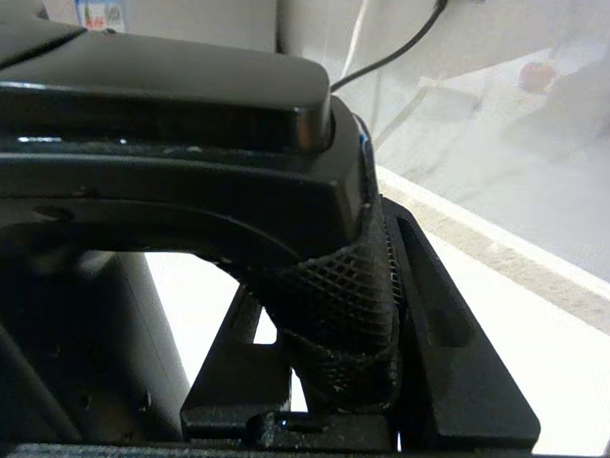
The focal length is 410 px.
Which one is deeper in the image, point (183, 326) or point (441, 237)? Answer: point (441, 237)
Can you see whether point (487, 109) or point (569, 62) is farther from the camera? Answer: point (487, 109)
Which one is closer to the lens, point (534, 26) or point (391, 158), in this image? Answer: point (534, 26)
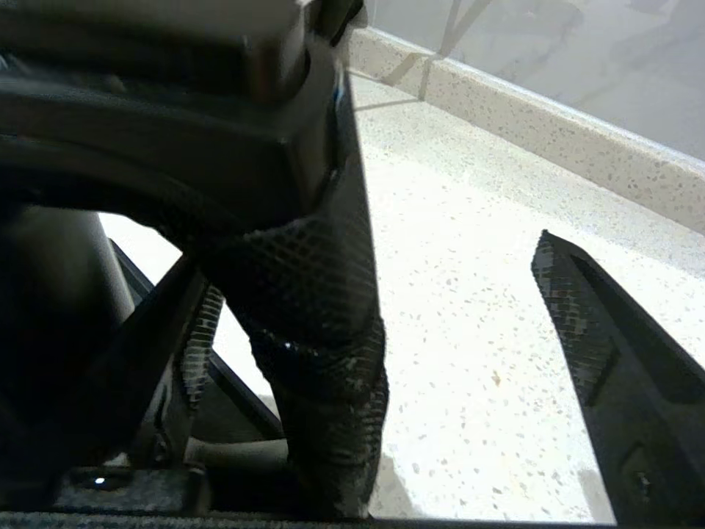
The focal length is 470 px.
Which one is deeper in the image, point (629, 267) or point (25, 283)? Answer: point (629, 267)
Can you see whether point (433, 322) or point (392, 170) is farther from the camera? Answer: point (392, 170)
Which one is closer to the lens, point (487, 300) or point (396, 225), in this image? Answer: point (487, 300)
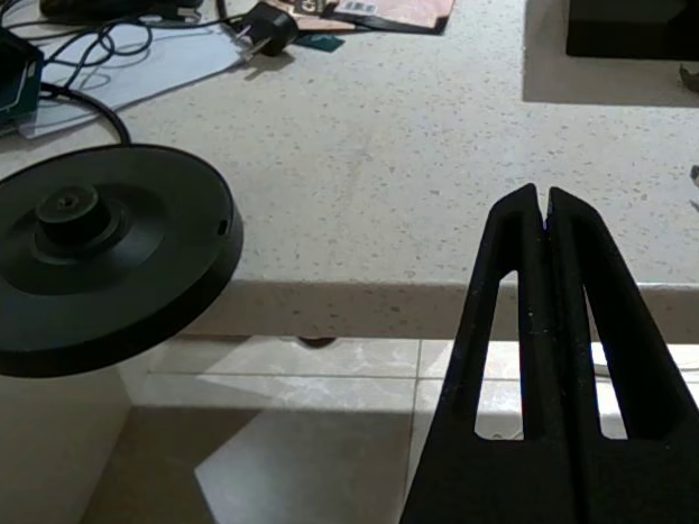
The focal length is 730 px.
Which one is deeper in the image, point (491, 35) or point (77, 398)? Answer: point (77, 398)
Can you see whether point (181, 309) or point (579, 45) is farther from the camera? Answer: point (579, 45)
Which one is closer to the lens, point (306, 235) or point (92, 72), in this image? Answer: point (306, 235)
